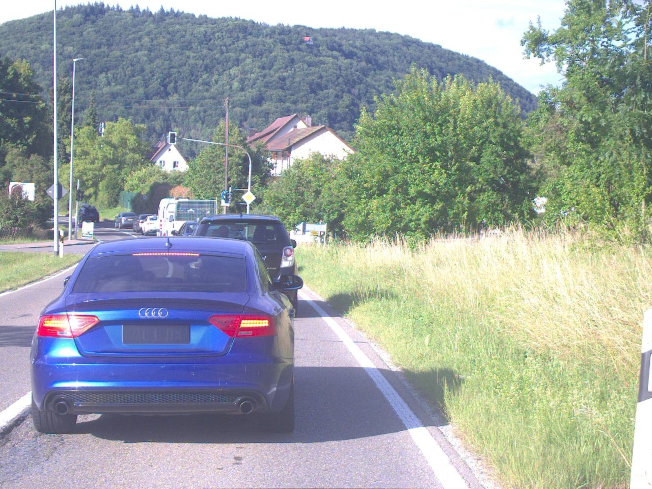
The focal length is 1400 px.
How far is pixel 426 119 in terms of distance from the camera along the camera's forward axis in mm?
46852

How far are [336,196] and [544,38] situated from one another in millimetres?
36891

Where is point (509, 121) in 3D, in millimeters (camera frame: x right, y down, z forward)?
(7887, -5239, 59970)

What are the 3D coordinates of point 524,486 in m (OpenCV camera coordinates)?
(1.10, 1.33, 7.76)

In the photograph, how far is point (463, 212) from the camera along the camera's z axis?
1863 inches

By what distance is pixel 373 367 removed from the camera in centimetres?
1443

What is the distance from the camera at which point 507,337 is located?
16.4 meters

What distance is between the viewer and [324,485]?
8.05 metres

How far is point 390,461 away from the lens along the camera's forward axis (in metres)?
8.93

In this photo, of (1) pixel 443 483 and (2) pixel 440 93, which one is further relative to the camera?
(2) pixel 440 93

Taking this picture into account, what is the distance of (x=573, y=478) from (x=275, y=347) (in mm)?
2246

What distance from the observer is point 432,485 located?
8.07m

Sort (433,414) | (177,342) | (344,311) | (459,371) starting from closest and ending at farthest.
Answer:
(177,342)
(433,414)
(459,371)
(344,311)

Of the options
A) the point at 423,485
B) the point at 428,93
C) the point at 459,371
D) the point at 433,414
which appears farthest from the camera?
the point at 428,93

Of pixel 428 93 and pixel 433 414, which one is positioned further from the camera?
pixel 428 93

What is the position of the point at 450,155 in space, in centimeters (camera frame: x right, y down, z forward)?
(419, -298, 4723)

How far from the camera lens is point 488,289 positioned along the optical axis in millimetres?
23592

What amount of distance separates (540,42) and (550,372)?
107 feet

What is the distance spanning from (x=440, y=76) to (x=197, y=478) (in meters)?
41.4

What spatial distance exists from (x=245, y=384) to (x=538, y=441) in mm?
1874

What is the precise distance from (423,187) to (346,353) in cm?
3110

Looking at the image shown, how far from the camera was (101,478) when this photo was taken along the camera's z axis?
27.2 feet

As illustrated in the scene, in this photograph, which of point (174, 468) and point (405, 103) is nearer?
point (174, 468)
